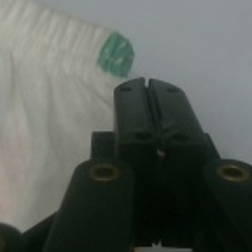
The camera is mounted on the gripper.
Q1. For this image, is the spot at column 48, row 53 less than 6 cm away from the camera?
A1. no

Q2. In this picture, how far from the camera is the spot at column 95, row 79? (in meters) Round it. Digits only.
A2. 0.13

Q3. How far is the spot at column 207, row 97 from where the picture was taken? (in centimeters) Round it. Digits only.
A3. 18

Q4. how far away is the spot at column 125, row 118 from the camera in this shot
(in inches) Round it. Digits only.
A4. 3

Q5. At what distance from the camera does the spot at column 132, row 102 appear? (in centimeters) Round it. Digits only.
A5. 9

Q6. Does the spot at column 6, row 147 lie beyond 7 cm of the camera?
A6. yes

